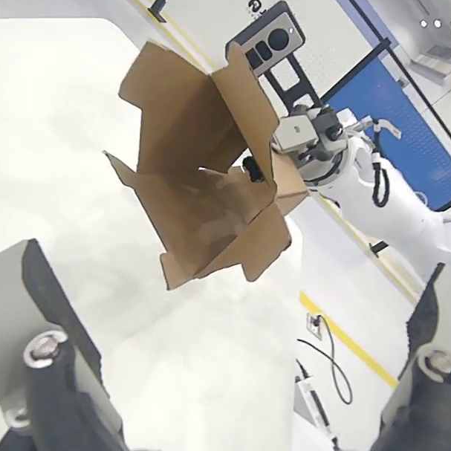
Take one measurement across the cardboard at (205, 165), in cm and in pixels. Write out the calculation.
Real span ~ 13.2 cm
Opposite edges: (148, 42), (257, 277)
Span in the image = sqrt((257 - 148)**2 + (277 - 42)**2) = 259 px
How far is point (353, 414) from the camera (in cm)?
174.0
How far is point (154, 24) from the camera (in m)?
2.755
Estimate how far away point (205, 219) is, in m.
0.277
